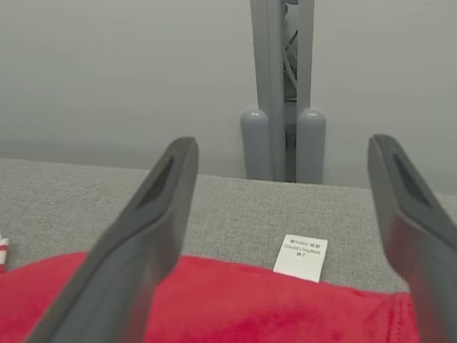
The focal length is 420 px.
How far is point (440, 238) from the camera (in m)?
0.076
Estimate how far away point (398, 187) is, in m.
0.088
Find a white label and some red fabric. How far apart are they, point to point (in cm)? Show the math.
White label: at (301, 254), depth ≈ 24.1 cm
Red fabric: at (247, 325), depth ≈ 19.9 cm
Difference in the image plane ≈ 3.4 cm
Depth difference = 24.1 - 19.9 = 4.2 cm
Straight-line distance = sqrt(difference in the image plane^2 + depth difference^2) = sqrt(3.4^2 + 4.2^2) = 5.4 cm
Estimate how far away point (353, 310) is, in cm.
20.3
